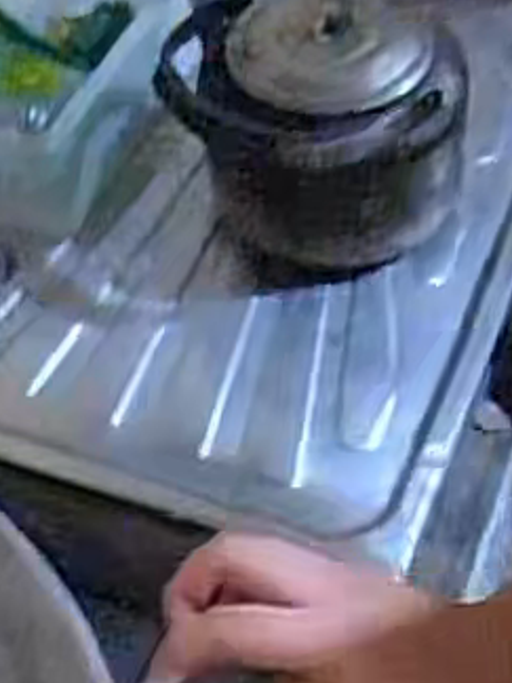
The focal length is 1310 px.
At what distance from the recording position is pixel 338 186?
806 millimetres

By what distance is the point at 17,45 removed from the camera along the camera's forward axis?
88.3 centimetres

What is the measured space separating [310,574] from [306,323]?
37.6 centimetres

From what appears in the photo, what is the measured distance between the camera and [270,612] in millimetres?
493

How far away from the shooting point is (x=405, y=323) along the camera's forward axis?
2.846 ft

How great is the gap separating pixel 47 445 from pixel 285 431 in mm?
147

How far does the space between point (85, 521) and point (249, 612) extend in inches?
9.92

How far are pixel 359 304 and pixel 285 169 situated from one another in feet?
0.433

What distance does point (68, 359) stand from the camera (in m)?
0.854

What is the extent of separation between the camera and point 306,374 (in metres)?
0.847

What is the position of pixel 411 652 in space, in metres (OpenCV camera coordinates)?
(0.059, 0.116, 0.503)

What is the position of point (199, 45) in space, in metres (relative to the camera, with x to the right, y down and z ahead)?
(-0.039, -0.203, 0.886)

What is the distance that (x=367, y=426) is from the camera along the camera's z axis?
0.818m

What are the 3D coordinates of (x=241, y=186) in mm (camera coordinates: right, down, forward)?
(-9, -94, 790)

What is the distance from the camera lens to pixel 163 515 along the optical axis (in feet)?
2.490

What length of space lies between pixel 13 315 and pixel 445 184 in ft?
0.985

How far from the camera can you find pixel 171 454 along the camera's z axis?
2.653 ft
